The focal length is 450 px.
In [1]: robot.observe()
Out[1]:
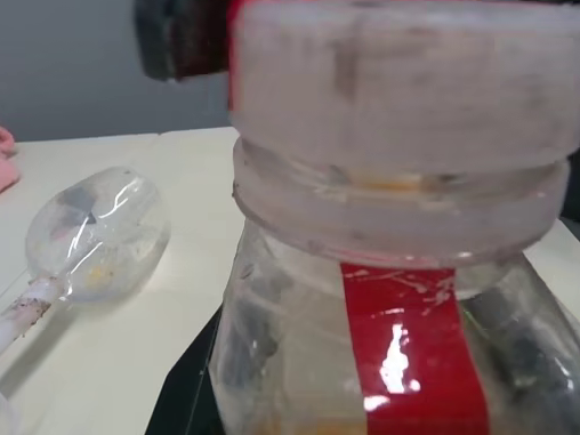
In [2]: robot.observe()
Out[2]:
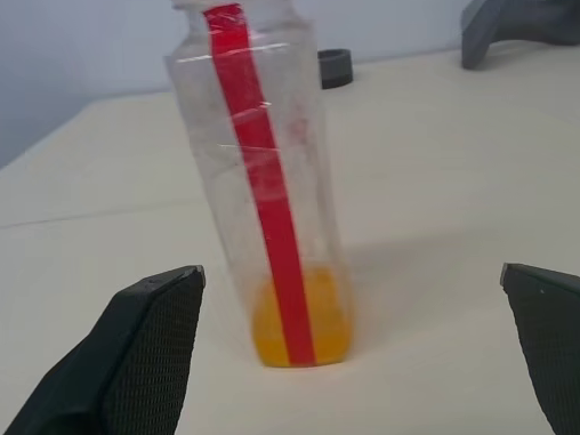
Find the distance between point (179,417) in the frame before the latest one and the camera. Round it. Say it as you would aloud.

Six centimetres.

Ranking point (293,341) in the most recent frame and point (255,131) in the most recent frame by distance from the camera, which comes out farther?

Point (293,341) in the most recent frame.

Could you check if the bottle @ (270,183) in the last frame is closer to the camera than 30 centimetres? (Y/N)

Y.

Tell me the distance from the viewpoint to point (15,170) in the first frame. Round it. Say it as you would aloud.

Fifty-five centimetres.

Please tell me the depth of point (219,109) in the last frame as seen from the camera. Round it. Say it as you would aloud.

Fifteen centimetres.

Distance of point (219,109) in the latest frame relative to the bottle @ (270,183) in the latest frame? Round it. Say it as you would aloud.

Three centimetres.

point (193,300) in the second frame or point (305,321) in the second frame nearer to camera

Point (193,300) in the second frame.

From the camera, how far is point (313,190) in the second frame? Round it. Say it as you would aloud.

Seventeen centimetres.

